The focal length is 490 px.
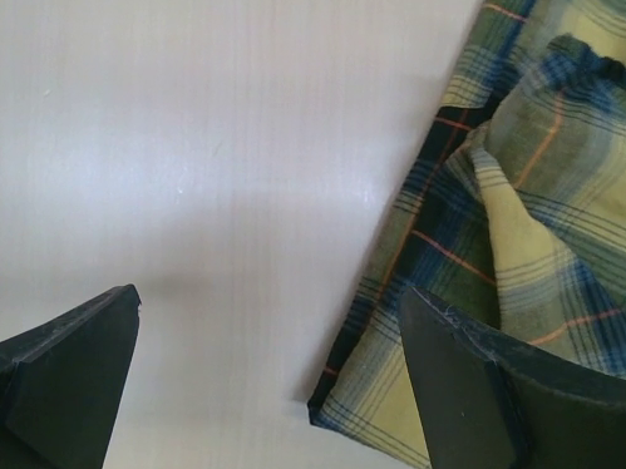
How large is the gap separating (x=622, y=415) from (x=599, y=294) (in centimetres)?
18.1

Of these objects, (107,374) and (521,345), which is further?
(107,374)

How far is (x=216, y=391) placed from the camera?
235mm

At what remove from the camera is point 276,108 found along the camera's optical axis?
0.24 metres

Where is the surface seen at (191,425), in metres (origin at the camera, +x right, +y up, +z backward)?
(-0.059, -0.093, -0.233)

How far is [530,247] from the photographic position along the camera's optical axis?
0.668 feet

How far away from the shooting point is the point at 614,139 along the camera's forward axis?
0.20 metres

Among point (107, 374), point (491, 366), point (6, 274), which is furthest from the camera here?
point (6, 274)

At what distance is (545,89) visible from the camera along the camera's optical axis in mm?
201

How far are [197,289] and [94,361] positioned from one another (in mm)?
118

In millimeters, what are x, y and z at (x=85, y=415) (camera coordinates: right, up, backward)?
(-52, -42, -109)

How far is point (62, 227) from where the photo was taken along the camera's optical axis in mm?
219

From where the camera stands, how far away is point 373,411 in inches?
8.81

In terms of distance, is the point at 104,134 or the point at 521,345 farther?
the point at 104,134

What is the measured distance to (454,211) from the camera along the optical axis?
23.4cm

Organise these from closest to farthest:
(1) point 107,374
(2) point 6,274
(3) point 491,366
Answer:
(3) point 491,366, (1) point 107,374, (2) point 6,274

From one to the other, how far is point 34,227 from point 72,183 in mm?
26

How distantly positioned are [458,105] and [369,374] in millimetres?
136

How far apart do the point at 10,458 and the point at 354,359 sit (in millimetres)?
165

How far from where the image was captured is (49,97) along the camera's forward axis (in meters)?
0.22

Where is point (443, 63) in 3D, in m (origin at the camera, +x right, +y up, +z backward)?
(0.066, 0.087, -0.252)

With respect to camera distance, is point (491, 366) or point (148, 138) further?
point (148, 138)

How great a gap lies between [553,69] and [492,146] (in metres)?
0.04
